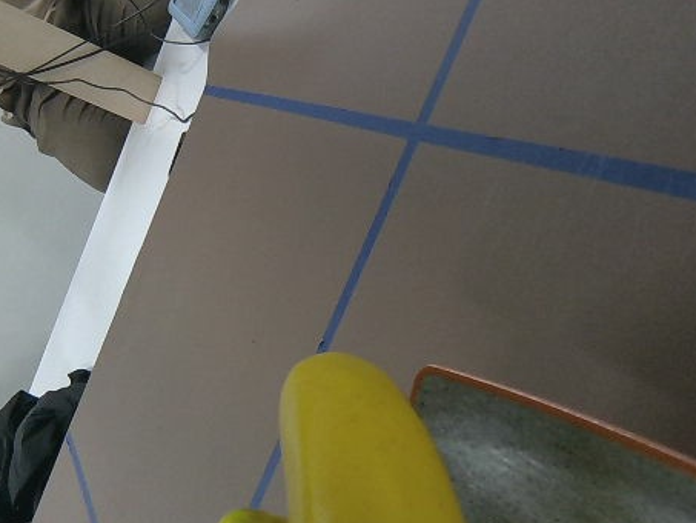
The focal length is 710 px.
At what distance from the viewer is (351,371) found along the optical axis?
17.9cm

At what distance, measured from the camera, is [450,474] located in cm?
23.8

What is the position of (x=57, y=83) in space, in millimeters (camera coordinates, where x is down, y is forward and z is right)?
(-308, 1249, -505)

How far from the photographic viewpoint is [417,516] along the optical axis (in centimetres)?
13.9

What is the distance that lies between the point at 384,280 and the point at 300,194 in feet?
0.446

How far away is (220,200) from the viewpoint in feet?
2.032

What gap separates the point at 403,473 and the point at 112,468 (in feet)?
1.823

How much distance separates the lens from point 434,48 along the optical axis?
42.6 cm

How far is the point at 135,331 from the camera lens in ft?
2.278

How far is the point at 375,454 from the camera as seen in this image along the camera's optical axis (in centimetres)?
15.1

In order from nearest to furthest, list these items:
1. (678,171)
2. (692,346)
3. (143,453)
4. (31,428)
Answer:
1. (692,346)
2. (678,171)
3. (143,453)
4. (31,428)

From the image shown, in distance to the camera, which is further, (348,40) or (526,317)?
(348,40)

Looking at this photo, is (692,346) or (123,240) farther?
(123,240)

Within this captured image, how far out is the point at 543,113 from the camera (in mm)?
337

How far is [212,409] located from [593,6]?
14.06 inches

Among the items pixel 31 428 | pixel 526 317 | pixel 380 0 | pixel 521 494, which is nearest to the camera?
pixel 521 494

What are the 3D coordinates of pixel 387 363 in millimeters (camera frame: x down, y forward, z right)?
(53, 370, 21)

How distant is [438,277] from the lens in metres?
0.359

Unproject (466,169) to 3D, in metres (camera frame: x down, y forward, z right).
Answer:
(-0.047, 0.369, 0.061)

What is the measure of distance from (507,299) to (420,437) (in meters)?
0.167

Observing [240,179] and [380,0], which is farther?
[240,179]

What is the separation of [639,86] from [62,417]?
952 mm

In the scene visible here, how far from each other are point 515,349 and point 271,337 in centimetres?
21.3
